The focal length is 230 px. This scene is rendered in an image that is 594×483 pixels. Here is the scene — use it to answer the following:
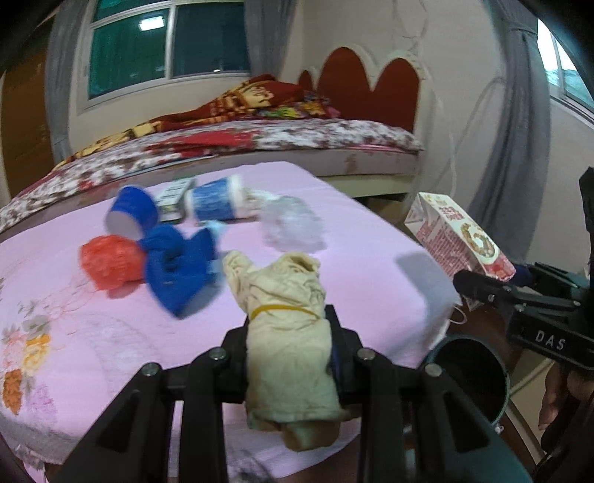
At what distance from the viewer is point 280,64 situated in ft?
5.133

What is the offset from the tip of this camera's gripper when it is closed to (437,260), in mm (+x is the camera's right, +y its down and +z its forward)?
(126, -28, 36)

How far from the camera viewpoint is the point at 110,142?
36.76 inches

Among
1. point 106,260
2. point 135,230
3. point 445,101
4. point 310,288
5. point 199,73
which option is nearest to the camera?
point 310,288

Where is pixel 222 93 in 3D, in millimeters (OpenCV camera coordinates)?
(-600, -1402, 1584)

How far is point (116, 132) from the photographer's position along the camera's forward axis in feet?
4.312

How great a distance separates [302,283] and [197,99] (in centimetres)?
210.9

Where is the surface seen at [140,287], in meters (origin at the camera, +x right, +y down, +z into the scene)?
(-0.172, 0.039, 0.217)

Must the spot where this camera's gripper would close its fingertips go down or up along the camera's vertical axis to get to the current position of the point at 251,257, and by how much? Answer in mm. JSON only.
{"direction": "up", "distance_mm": 29}

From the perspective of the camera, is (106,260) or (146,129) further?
(146,129)

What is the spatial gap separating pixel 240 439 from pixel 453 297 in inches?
10.50

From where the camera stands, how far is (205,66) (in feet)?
4.625

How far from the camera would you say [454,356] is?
0.403 m

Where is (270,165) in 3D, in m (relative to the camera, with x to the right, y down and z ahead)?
(-0.054, -0.230, 0.571)

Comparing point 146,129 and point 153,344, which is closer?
point 153,344

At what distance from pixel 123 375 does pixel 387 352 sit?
0.768 feet

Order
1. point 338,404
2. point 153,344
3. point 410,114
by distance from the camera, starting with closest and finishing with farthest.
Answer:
point 338,404 → point 153,344 → point 410,114

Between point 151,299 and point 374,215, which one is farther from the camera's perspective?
point 374,215

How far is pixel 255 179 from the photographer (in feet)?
1.590

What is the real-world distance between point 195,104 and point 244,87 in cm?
49.7

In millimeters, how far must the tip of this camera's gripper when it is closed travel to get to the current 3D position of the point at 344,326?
79

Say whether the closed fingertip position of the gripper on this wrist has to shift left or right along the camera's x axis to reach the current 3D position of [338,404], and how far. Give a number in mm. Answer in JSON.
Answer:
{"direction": "right", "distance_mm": 17}

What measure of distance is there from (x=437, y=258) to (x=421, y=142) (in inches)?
39.70

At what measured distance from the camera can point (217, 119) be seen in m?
1.197

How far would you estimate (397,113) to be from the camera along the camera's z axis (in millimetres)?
917

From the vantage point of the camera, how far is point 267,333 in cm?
8.7

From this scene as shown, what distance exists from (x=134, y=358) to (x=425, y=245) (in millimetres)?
276
